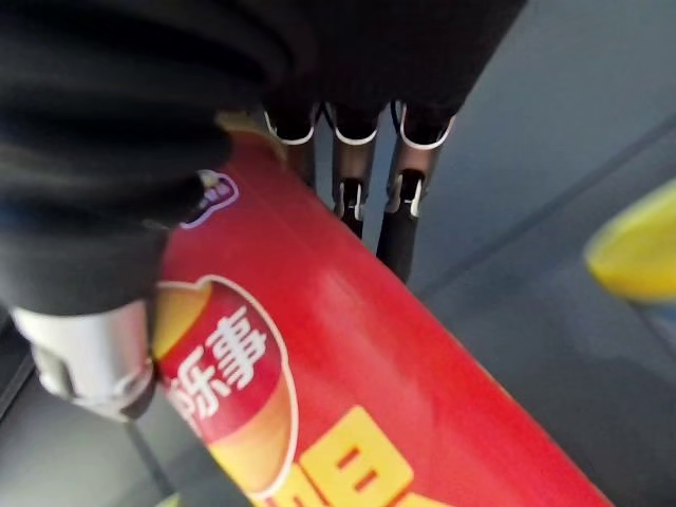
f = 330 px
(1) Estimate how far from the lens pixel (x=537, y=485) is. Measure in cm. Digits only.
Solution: 7
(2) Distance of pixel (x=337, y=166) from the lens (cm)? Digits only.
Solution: 12
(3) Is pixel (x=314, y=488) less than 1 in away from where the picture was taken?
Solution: No.
